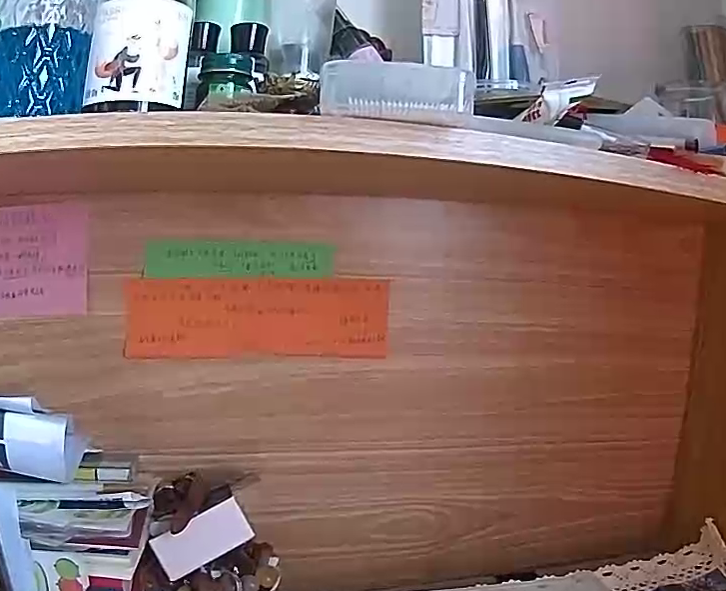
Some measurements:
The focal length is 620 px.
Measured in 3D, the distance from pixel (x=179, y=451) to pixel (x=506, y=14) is 43.2 centimetres.
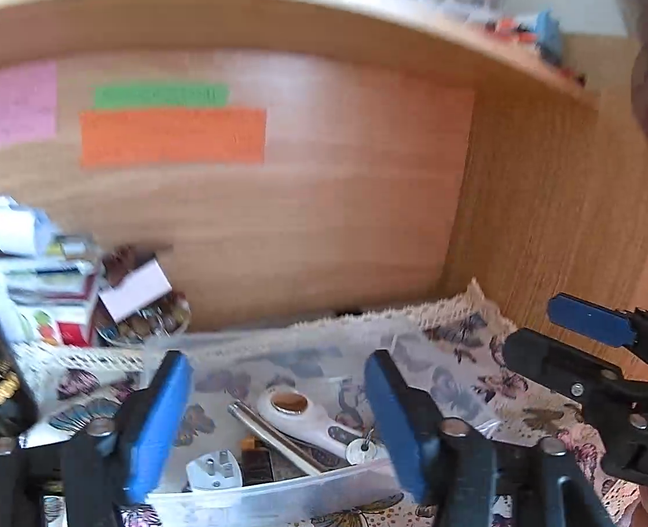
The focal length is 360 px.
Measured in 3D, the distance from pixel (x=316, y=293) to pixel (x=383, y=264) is 11.0 centimetres.
